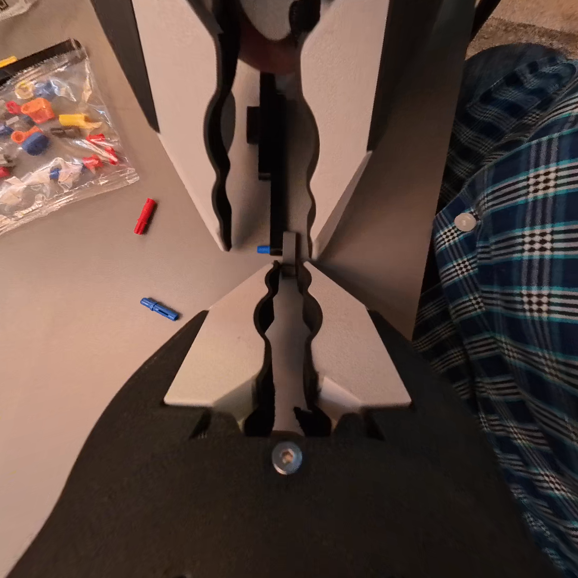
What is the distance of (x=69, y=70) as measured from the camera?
0.156 meters

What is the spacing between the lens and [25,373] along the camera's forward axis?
0.151 metres

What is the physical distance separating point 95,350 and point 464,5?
330mm

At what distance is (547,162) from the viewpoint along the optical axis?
8.3cm

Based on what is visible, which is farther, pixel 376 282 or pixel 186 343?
pixel 376 282

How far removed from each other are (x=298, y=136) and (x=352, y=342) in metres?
0.142

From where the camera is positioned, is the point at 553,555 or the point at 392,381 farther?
the point at 553,555

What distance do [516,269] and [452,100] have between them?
137mm

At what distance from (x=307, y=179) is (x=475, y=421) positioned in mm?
99

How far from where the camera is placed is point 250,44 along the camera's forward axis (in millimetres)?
103

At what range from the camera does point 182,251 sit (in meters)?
0.155

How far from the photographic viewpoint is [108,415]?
0.060 meters

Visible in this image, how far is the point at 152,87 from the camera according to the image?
0.086m

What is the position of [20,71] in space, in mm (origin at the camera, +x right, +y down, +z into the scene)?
(-172, -139, 155)

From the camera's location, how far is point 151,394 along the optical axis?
0.213 feet

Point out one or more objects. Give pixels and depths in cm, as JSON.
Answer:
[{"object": "pale table", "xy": [78, 343], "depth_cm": 15.2}, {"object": "red pin", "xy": [145, 216], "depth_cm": 15.2}, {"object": "beam", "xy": [276, 187], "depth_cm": 15.4}, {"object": "loose blue pin", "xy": [159, 308], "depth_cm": 14.8}]

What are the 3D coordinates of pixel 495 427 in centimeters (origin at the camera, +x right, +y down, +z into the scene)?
(12.4, 8.3, 14.6)

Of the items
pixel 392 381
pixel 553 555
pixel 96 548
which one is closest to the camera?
pixel 96 548
